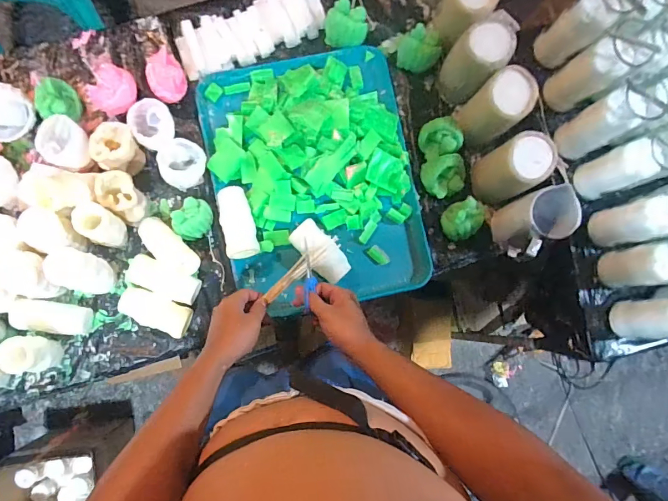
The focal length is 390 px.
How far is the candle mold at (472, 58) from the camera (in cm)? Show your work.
Edges: (438, 91), (516, 22)
True size ≈ 17.2 cm
Apparent size = √((516 - 438)² + (91 - 22)²) = 104 px
Depth = focal length × true size / apparent size = 390 × 17.2 / 104 = 64.5 cm
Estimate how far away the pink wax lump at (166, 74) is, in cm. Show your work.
Edges: (149, 55), (180, 101)
True size ≈ 9.4 cm
Apparent size = √((180 - 149)² + (101 - 55)²) = 55 px
Depth = focal length × true size / apparent size = 390 × 9.4 / 55 = 66.7 cm
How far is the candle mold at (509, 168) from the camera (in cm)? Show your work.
Edges: (472, 192), (553, 143)
True size ≈ 16.2 cm
Apparent size = √((553 - 472)² + (192 - 143)²) = 95 px
Depth = focal length × true size / apparent size = 390 × 16.2 / 95 = 66.5 cm
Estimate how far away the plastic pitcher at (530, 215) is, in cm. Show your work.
Edges: (495, 243), (580, 201)
True size ≈ 16.2 cm
Apparent size = √((580 - 495)² + (243 - 201)²) = 95 px
Depth = focal length × true size / apparent size = 390 × 16.2 / 95 = 66.5 cm
